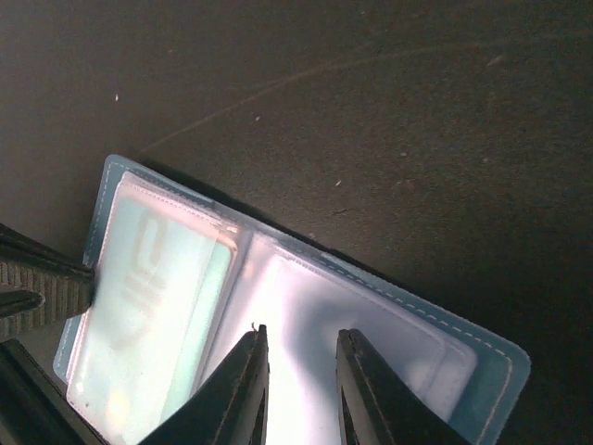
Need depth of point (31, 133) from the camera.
Estimated at 19.2 cm.
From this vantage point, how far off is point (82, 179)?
16.9 cm or so.
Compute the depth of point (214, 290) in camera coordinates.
Point (214, 290) sits about 11.7 cm away.
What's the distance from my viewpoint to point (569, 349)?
Roughly 8.1 cm.
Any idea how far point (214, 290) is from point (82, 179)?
My estimate is 10.0 cm.
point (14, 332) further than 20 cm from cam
no
